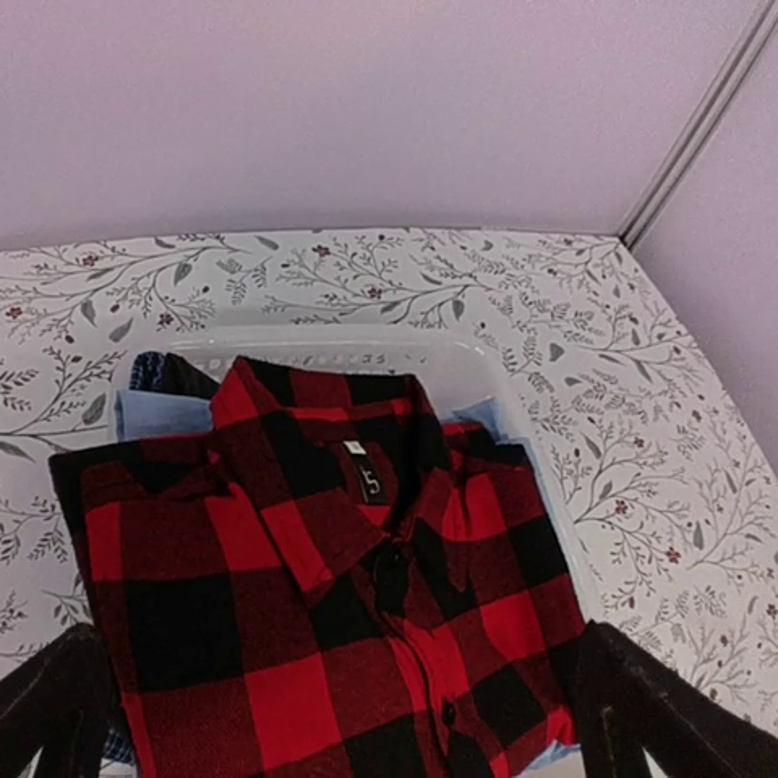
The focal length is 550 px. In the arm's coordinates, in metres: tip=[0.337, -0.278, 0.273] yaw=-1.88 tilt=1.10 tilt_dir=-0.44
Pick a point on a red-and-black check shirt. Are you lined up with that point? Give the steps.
Red-and-black check shirt: at (300, 624)
Where the gripper would land if it went straight down: (270, 695)
Gap right in the picture ≈ 0.012 m
Gap up in the picture ≈ 0.029 m
Picture right, in the arm's axes = (cos(yaw), sin(yaw)) = (cos(-1.88), sin(-1.88)) = (-0.304, -0.953)
Picture up, in the arm's axes = (-sin(yaw), cos(yaw)) = (0.953, -0.304)
Move = gap right × picture right + gap up × picture up = 0.012 × (-0.304, -0.953) + 0.029 × (0.953, -0.304) = (0.024, -0.020) m
Target = tip + move = (0.337, -0.278) + (0.024, -0.020) = (0.361, -0.298) m
Length of the move = √(0.024² + (-0.020)²) = 0.031 m
Lined up (within 0.02 m)? 0.031 ≥ 0.02, so no
